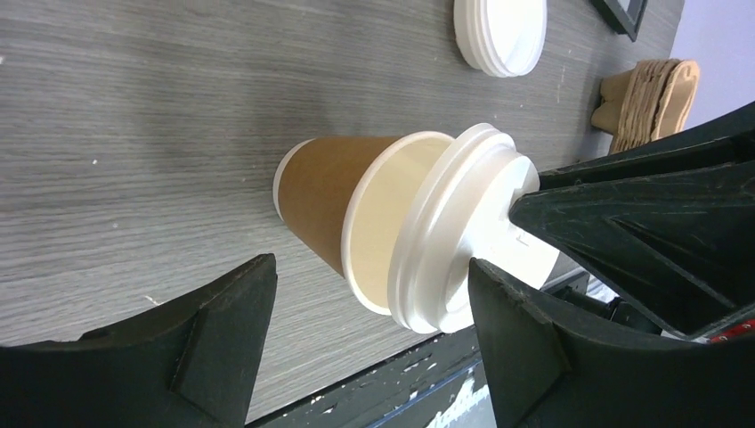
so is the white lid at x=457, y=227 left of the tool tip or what no
